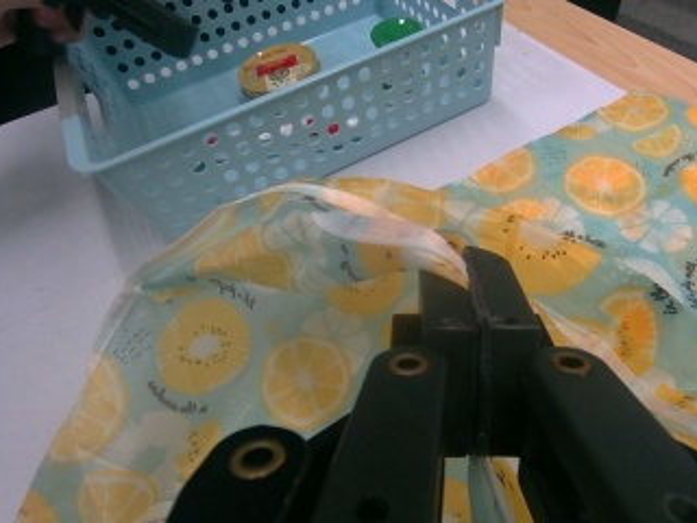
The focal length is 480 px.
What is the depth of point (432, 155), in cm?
35.1
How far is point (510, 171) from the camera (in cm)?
32.1
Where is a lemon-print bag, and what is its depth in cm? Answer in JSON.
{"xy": [695, 264], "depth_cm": 26.6}
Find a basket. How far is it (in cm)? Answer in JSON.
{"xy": [186, 147], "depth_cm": 27.3}
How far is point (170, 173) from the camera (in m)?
0.281
